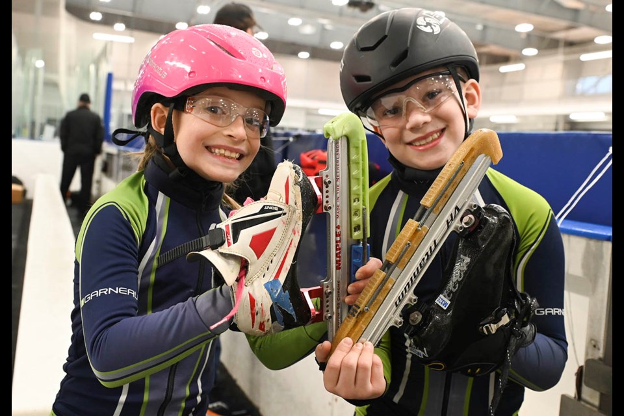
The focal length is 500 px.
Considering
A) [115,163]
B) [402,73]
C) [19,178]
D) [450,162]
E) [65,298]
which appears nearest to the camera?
[450,162]

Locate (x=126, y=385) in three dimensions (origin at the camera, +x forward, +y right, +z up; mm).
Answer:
(1084, -400, -381)

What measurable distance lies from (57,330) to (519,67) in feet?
49.4

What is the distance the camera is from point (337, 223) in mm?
958

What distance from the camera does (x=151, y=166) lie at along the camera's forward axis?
116cm

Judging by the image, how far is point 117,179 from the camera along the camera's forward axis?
7027mm

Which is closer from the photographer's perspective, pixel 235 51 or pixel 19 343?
pixel 235 51

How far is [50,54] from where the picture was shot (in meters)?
12.7

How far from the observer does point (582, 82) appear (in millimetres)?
12438

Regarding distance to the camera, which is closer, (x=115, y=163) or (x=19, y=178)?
(x=115, y=163)

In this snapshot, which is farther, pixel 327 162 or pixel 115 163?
pixel 115 163

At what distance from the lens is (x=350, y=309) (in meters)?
0.98

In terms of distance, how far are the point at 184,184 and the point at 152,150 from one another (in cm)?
16

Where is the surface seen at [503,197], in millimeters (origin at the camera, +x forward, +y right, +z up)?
(1096, 417, 22)

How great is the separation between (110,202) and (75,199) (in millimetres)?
8560

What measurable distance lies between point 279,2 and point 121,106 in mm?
5520

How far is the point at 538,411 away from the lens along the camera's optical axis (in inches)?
65.5

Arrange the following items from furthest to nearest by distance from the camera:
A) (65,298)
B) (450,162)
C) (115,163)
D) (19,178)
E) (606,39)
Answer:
(606,39) → (19,178) → (115,163) → (65,298) → (450,162)

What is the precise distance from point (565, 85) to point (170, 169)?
554 inches

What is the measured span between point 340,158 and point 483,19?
15515 millimetres

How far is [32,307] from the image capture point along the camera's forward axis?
233cm

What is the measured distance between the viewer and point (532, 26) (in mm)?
14422

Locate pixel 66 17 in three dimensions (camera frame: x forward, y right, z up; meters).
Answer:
(13.20, -6.43, 5.00)
